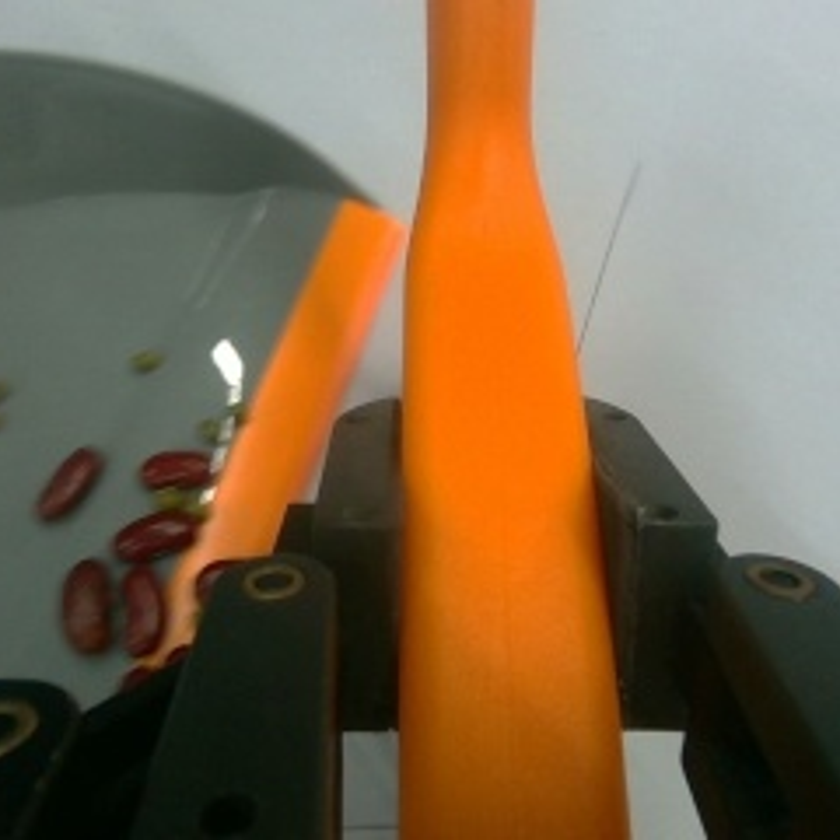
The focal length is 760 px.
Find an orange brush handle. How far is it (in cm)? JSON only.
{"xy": [509, 705], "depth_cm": 7.4}
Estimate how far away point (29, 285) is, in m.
0.184
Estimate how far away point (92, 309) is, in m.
0.181
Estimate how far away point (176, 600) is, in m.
0.146
